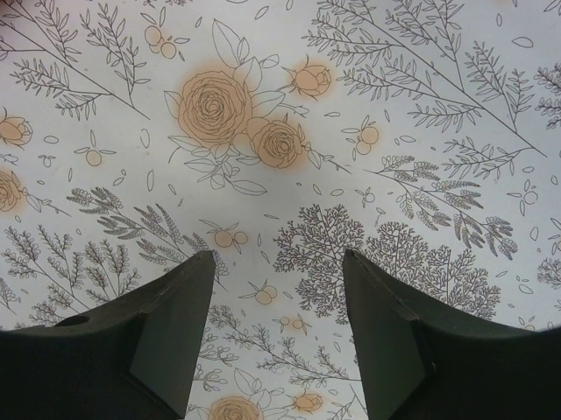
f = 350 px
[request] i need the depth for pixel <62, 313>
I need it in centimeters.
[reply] 23.0 centimeters, roughly.
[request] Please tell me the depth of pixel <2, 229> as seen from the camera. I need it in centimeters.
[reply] Maybe 21.2 centimeters.
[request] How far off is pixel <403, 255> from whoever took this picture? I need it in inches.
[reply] That's 8.5 inches.
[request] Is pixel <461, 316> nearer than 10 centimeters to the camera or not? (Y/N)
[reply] Y
